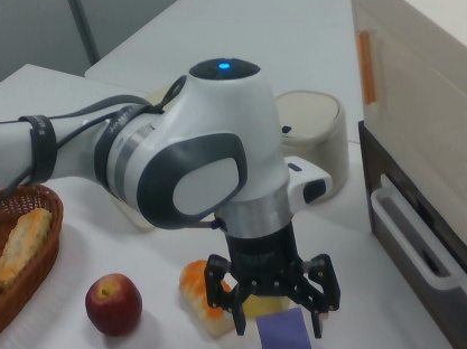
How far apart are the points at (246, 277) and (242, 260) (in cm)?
5.2
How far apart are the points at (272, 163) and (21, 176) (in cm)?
24.3
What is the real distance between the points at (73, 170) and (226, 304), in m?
0.25
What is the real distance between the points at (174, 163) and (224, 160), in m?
0.05
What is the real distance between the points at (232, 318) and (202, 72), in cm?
33.0
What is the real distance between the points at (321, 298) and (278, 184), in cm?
17.3
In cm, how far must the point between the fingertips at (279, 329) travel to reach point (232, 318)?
5.7
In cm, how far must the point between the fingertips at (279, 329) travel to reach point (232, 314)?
5.8
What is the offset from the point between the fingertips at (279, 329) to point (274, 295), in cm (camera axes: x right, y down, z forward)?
-1.0, -5.1, -3.8
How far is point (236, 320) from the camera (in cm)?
79.9
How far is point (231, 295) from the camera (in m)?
0.80
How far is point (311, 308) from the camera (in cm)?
75.9
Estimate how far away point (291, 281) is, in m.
0.75
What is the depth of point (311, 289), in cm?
77.2
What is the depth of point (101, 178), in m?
0.67
